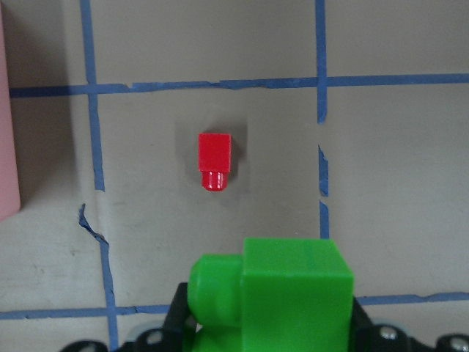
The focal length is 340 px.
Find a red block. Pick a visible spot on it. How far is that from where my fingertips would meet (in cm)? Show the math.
Where the fingertips would meet: at (261, 298), depth ≈ 16.0 cm
Red block: at (214, 144), depth ≈ 32.5 cm
Forward = object depth − fingertip depth = 32.5 − 16.0 = 16.5 cm
Right of the fingertips ≈ -3.2 cm
Down from the fingertips ≈ -8.7 cm
Total distance = √(forward² + right² + down²) = √(16.5² + (-3.2)² + (-8.7)²) = 18.9 cm
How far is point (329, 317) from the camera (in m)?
0.120
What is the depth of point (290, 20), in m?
0.344
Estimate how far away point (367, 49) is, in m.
0.348
